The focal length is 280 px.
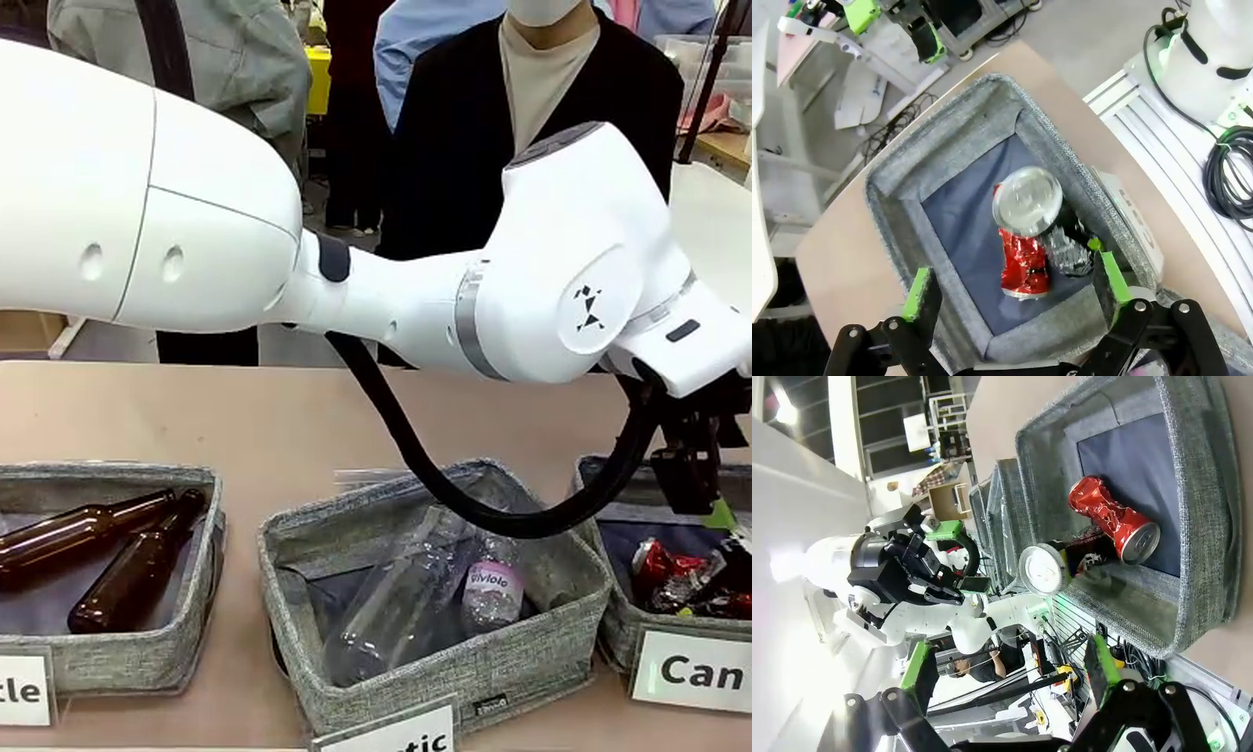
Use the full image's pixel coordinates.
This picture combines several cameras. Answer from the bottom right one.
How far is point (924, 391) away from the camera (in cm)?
440.0

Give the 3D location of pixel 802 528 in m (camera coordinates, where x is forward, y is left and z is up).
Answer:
(2.613, 2.246, 0.457)

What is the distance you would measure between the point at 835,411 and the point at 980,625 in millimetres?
5111

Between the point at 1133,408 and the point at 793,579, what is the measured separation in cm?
296.9

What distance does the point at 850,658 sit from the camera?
2930 millimetres

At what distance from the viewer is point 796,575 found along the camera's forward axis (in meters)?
2.310

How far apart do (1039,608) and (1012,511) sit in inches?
25.33

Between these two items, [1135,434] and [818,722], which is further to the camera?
[818,722]

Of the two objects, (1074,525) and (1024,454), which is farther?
(1074,525)

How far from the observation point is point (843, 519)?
377.5 centimetres

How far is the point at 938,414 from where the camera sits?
450.3cm

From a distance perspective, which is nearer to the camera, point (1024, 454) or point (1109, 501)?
point (1109, 501)

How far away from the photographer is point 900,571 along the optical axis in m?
0.348

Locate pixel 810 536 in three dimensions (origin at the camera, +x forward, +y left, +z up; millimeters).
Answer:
(2744, 2221, 380)

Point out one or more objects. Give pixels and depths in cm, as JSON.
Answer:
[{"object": "red can", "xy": [1112, 517], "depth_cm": 29.0}]

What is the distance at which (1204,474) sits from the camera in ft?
0.511

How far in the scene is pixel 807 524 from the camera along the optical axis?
2.738 m

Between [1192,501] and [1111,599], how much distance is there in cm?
17.0
